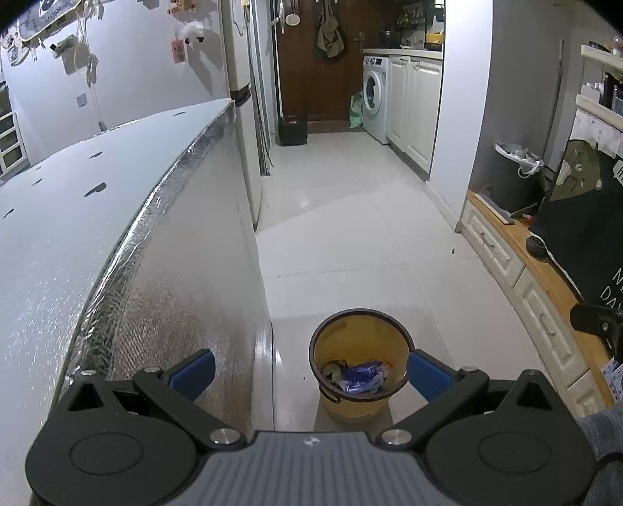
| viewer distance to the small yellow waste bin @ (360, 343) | 79.2 cm |
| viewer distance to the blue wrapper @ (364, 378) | 73.1 cm |
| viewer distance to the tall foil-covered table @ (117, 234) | 14.6 cm |
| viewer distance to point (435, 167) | 151.2 cm |
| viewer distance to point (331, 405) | 69.1 cm |
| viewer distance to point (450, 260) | 123.3 cm |
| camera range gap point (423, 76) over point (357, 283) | 20.9 cm |
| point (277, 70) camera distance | 221.8 cm |
